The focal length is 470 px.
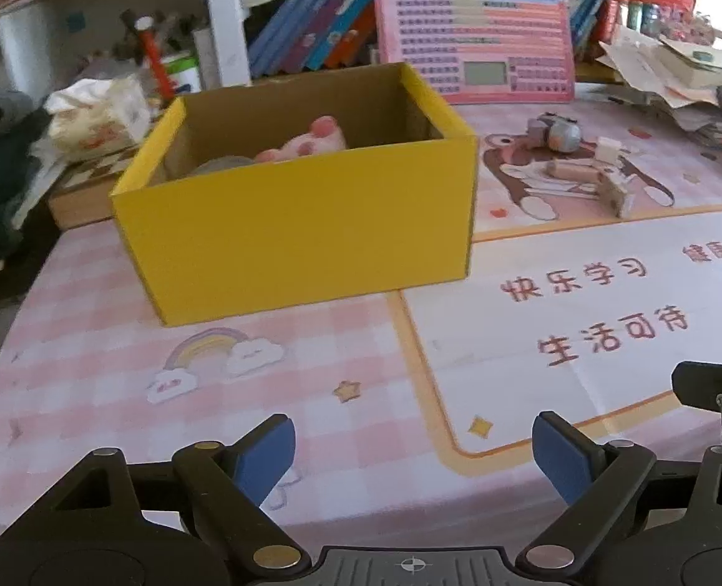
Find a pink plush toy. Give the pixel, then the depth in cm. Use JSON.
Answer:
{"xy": [314, 142], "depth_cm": 38.6}

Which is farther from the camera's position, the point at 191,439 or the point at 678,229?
the point at 678,229

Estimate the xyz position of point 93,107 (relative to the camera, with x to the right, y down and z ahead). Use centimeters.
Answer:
(-33.7, -22.8, 47.6)

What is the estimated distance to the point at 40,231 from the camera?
1.525 feet

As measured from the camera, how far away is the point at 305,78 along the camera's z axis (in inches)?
16.85

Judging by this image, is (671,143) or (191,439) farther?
(671,143)

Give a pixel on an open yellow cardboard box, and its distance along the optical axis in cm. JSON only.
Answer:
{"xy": [294, 226], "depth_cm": 30.0}

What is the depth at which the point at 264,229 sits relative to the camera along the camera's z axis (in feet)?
0.977

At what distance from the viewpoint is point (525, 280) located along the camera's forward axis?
349mm

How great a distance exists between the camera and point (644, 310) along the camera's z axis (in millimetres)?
312

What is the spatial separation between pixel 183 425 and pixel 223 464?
0.648 feet

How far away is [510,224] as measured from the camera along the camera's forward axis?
40.7cm

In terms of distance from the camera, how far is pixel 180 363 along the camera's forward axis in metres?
0.314

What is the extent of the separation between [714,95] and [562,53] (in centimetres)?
25.7

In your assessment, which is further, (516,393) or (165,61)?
(165,61)

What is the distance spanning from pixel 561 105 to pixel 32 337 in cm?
76.6

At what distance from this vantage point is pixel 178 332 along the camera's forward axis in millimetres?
337

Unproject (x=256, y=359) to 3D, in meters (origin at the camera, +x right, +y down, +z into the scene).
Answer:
(-0.072, 0.045, 0.312)

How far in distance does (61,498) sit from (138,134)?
1.822ft
